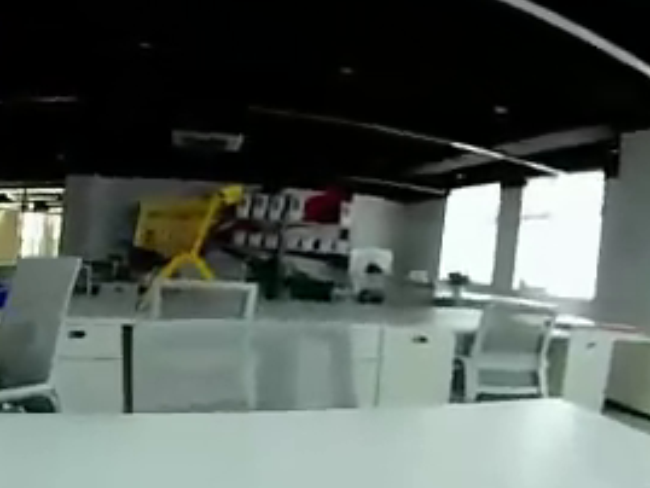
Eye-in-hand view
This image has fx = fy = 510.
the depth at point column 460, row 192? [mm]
About 5381 mm.
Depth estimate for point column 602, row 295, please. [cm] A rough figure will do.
About 402 cm.
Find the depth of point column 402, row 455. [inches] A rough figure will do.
About 28 in.
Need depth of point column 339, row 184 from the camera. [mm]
About 6200 mm.
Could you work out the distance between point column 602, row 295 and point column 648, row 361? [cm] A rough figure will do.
About 83 cm.
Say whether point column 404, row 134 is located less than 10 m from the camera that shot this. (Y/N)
Y.
